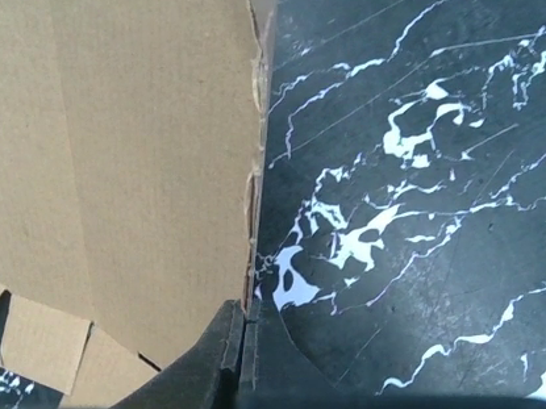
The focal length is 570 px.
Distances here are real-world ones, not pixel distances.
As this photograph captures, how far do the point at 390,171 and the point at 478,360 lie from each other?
0.09 m

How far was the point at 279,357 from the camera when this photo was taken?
0.10 meters

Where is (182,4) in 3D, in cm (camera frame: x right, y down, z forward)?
(-2.4, -5.3, 15.7)

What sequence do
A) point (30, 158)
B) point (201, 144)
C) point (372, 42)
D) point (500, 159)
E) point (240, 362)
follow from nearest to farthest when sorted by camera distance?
point (240, 362)
point (201, 144)
point (30, 158)
point (500, 159)
point (372, 42)

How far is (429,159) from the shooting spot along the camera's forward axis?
26.4cm

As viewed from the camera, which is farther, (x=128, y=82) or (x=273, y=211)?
(x=273, y=211)

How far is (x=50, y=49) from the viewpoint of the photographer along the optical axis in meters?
0.20

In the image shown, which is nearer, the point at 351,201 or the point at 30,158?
the point at 30,158

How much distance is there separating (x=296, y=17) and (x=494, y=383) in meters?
0.20

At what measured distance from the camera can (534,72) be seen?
26.3cm

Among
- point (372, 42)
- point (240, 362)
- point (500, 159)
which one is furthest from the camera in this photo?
point (372, 42)

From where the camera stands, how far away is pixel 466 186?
0.26 meters

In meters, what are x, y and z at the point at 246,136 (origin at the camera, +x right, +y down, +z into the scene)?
(-0.008, -0.020, 0.167)

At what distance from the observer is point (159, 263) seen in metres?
0.22

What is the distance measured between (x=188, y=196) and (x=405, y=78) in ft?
0.44

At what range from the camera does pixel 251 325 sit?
0.390 feet

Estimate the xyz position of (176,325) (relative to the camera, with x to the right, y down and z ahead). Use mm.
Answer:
(-40, 51, 236)

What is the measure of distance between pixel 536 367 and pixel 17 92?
236 mm

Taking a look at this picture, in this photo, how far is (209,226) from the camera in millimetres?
196

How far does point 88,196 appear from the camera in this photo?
226 mm

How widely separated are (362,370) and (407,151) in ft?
0.34
